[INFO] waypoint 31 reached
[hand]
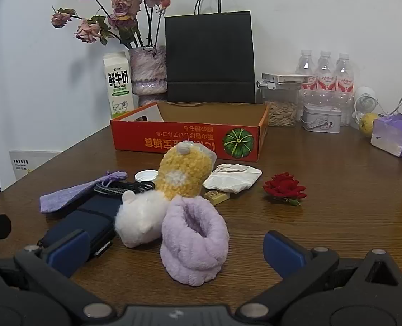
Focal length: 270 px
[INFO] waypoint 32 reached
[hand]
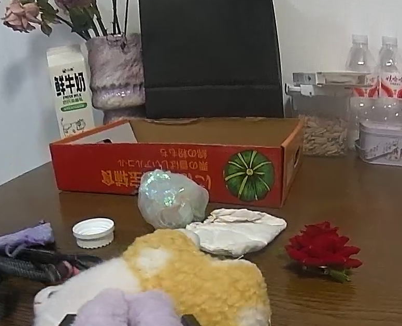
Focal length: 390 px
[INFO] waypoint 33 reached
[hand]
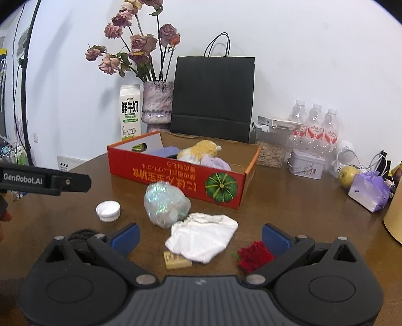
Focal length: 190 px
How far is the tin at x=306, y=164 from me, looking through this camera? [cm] 47.6 centimeters
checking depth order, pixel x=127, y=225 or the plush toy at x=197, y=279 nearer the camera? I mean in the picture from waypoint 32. the plush toy at x=197, y=279
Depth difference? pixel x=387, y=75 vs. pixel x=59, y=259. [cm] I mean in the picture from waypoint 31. 58.2 centimeters
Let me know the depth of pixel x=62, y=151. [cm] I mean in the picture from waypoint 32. 50.9 centimeters
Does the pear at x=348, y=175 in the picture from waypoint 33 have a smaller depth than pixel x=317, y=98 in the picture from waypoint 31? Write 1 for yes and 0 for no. 1
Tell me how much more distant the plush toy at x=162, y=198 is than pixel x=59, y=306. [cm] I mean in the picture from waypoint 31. 23.5 centimeters
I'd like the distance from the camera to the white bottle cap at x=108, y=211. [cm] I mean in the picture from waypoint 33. 26.5 centimeters
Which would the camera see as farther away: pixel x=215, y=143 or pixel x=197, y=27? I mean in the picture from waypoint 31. pixel x=197, y=27
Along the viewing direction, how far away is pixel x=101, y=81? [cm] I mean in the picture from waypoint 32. 71.3 centimeters
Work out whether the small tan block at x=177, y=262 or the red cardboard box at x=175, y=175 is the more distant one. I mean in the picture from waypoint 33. the red cardboard box
